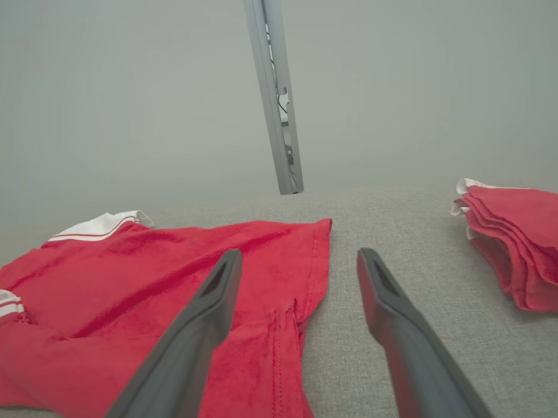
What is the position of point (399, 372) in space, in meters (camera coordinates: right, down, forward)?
(0.029, 0.040, 0.065)

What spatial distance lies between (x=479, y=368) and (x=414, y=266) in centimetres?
10.4

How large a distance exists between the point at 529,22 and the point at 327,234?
0.664m

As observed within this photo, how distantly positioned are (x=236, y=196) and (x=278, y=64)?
345 mm

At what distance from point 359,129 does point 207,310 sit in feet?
2.289

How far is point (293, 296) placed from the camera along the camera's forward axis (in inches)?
9.40

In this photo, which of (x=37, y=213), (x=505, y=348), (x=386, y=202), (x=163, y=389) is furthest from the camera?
(x=37, y=213)

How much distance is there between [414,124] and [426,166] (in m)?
0.112

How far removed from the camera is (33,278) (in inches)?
13.32

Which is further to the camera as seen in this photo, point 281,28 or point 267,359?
point 281,28

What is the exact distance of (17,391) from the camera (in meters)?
0.205

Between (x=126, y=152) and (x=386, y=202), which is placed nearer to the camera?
(x=386, y=202)

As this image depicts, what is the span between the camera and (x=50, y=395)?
18.4 cm

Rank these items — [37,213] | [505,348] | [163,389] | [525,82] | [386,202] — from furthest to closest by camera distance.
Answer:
[37,213] > [525,82] > [386,202] > [505,348] > [163,389]

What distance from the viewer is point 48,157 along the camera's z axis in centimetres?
82.8

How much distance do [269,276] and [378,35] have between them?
59.7 centimetres

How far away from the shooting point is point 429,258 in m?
0.268

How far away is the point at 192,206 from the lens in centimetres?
50.0

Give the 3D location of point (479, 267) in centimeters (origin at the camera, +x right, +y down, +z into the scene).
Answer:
(18.3, 5.3, 24.8)

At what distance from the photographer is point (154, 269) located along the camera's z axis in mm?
312

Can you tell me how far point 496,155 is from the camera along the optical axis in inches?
26.76

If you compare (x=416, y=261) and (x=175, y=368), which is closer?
(x=175, y=368)

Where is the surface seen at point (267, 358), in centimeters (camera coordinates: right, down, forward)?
(-0.8, 9.7, 18.0)
